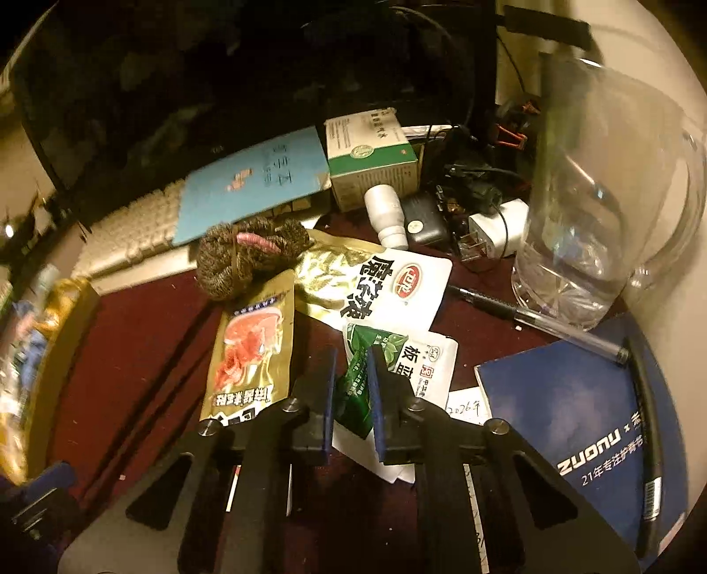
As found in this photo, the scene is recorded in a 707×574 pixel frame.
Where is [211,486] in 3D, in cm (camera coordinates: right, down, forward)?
(-3.5, 5.0, 4.9)

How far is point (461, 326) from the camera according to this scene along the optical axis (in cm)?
15.3

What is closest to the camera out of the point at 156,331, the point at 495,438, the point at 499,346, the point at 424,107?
the point at 495,438

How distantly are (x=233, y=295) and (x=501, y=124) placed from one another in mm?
241

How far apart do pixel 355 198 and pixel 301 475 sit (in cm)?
20.2

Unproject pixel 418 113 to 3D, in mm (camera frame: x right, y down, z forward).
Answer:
(78, -205, 262)

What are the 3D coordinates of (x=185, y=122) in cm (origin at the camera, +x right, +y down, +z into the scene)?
(-20.7, -21.0, 24.6)

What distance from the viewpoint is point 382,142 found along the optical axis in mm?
205

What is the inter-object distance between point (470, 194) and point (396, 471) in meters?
0.191

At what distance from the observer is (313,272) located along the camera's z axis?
193 mm

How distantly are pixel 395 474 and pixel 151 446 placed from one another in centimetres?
16.3

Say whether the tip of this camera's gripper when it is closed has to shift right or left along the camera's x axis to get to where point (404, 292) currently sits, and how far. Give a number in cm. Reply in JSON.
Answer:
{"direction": "right", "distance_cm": 3.2}

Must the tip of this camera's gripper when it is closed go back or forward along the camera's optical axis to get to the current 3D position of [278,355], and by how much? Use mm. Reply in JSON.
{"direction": "forward", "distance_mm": 22}

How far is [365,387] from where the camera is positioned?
12.3 centimetres

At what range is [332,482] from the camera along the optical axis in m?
0.110

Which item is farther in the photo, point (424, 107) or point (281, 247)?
point (424, 107)

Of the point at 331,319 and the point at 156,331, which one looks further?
the point at 156,331

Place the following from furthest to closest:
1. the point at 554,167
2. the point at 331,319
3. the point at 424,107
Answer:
the point at 424,107, the point at 331,319, the point at 554,167

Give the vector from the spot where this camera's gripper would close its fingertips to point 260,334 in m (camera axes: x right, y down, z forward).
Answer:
(-0.059, -0.008, 0.037)

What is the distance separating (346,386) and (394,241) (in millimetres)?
108

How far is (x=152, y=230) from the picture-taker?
270mm

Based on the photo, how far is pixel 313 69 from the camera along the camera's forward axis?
0.222m

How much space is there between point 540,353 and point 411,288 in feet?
0.289

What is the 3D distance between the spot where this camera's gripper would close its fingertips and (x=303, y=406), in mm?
53

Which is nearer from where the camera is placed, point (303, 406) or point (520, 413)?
point (303, 406)

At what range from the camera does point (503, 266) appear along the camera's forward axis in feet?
0.561

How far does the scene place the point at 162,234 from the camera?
0.261 metres
